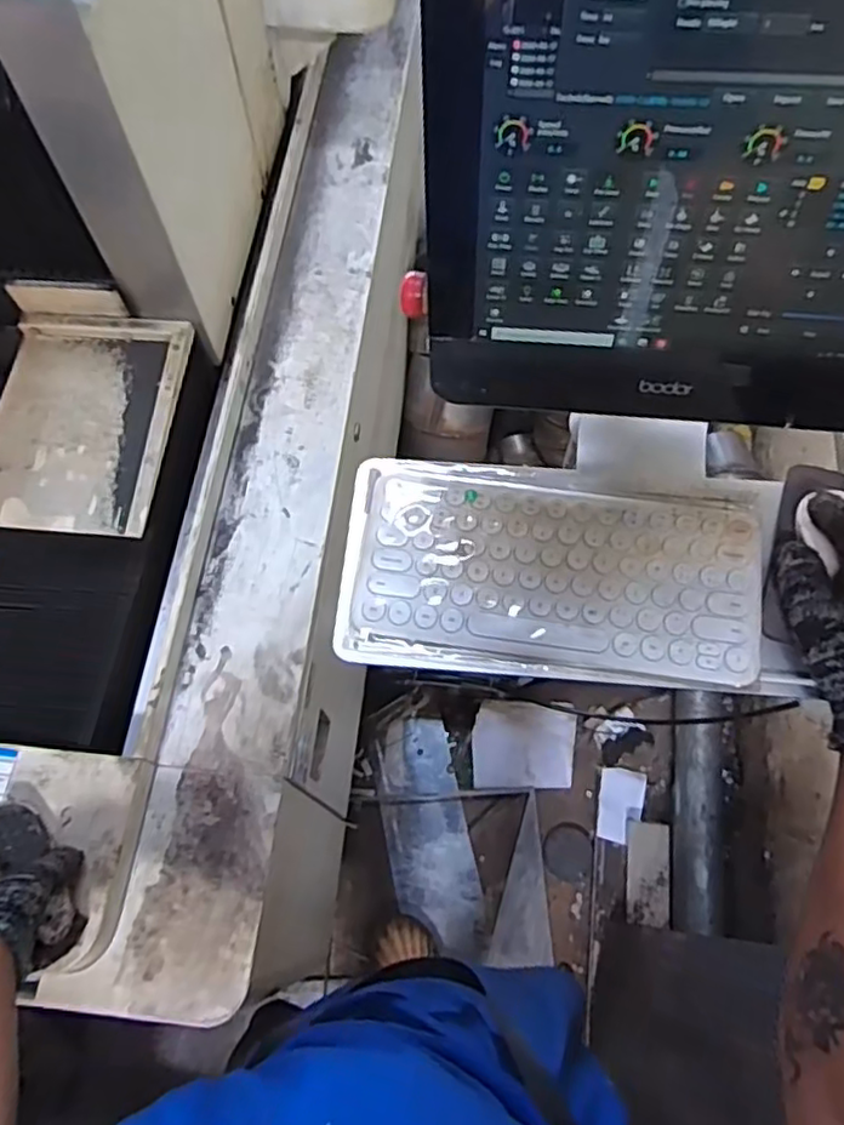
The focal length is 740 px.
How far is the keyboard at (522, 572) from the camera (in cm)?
53.9
